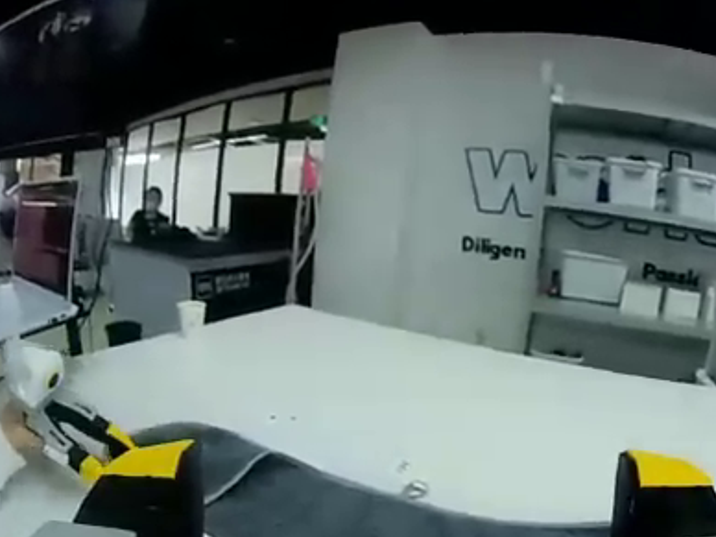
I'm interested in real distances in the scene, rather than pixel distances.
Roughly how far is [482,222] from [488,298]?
0.532 meters

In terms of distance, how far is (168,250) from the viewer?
8.048ft

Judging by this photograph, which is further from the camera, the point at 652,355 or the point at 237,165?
the point at 237,165

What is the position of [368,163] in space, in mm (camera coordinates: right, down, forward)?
(68, -785, 2851)

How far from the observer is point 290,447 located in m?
0.515

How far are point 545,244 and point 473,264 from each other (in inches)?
20.85

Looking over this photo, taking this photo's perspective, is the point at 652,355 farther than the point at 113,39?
No

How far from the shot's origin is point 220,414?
584 mm

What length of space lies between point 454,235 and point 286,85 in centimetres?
256.1

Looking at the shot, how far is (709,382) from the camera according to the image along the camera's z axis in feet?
2.966

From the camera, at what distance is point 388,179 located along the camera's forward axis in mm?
2792

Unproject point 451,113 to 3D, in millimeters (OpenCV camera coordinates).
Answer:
(660, -1136, 2636)

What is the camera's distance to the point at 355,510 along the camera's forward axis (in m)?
0.380

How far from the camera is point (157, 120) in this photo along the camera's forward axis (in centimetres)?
518.4

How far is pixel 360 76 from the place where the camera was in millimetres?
2808

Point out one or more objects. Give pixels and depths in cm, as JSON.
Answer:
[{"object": "paper cup", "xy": [190, 314], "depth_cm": 89.8}, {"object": "table", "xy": [393, 388], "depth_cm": 74.4}]

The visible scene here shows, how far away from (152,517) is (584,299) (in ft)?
7.644

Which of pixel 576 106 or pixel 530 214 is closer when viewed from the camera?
pixel 576 106
